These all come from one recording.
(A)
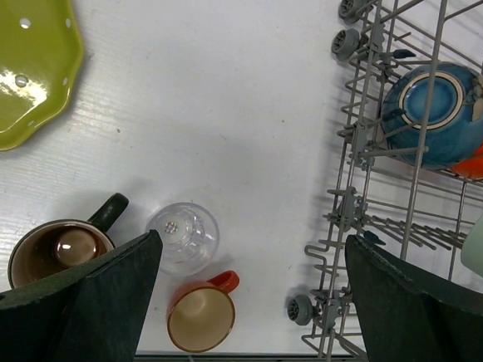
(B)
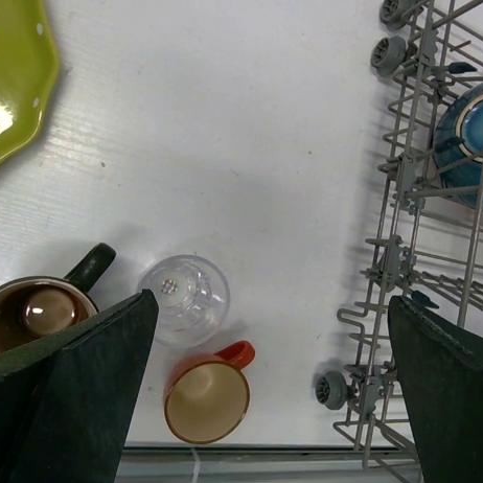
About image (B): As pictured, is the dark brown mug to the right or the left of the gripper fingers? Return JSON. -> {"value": "left"}
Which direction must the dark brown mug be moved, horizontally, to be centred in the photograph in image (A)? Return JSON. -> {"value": "right"}
